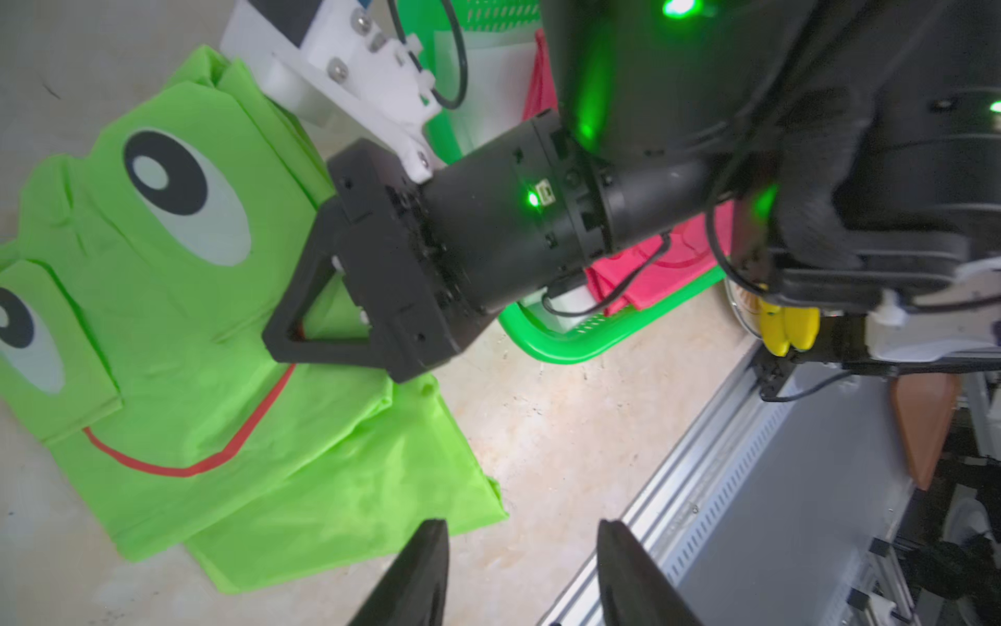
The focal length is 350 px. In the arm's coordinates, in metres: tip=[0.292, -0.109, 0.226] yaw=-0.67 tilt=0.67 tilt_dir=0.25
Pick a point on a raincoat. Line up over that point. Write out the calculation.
Raincoat: at (189, 325)
Spot straight below the gripper: (443, 453)
Offset right in the picture: about -0.100 m
Offset up in the picture: about 0.054 m
Picture right, in the arm's axes = (cos(yaw), sin(yaw)) = (cos(-0.67), sin(-0.67)) = (0.784, -0.621)
Picture up, in the arm's axes = (-sin(yaw), cos(yaw)) = (0.621, 0.784)
Move = offset right * picture right + offset up * picture up = -0.100 * (0.784, -0.621) + 0.054 * (0.621, 0.784) = (-0.045, 0.104) m
Goal = tip + move = (0.292, -0.109) + (-0.045, 0.104) = (0.247, -0.005) m
Distance to move = sqrt((-0.045)^2 + 0.104^2) = 0.113 m
Already lined up (within 0.02 m)? 0.113 >= 0.02, so no
